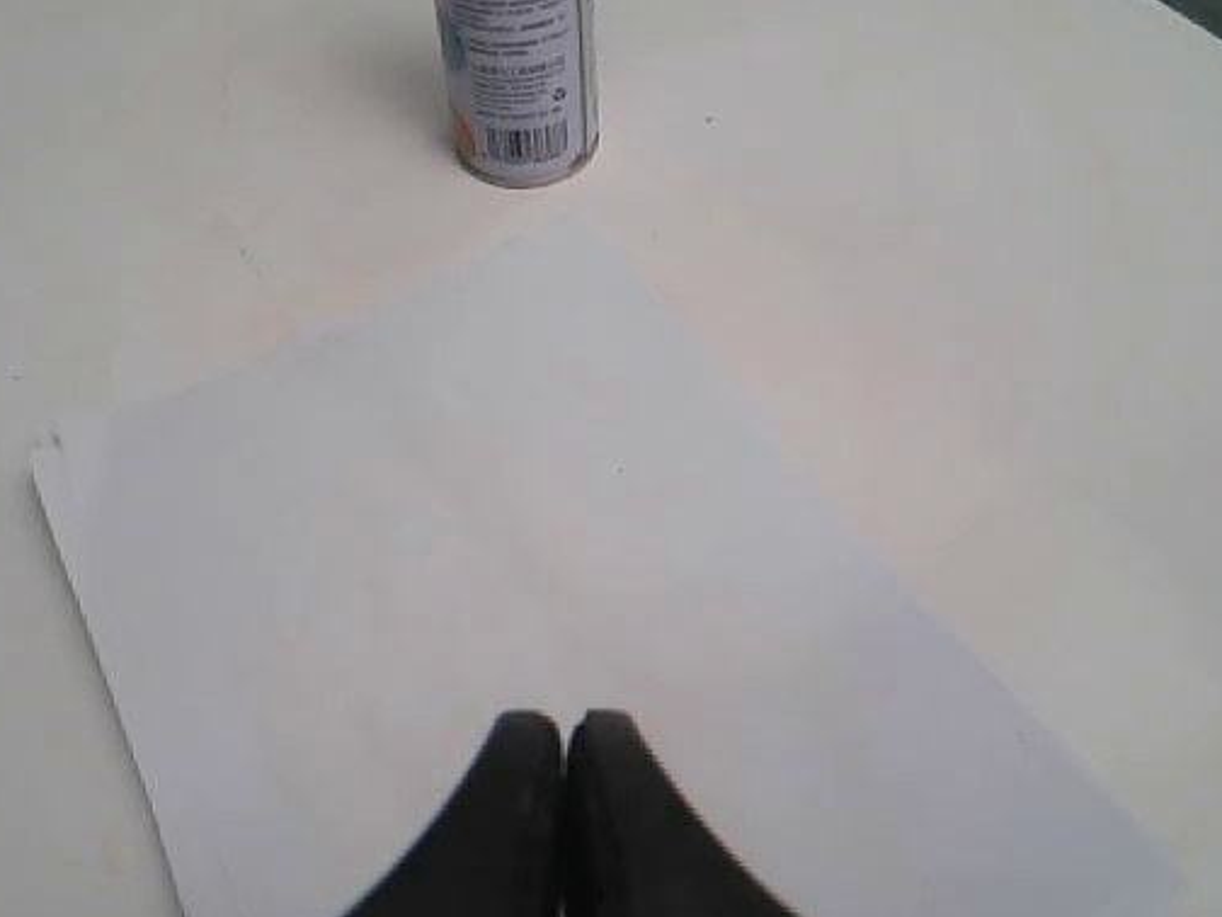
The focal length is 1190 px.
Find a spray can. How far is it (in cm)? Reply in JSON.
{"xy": [517, 52], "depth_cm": 42.7}
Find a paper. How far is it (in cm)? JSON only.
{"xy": [495, 496], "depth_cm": 38.7}
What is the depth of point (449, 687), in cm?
34.8
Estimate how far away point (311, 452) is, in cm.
40.4
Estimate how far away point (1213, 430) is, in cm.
38.6
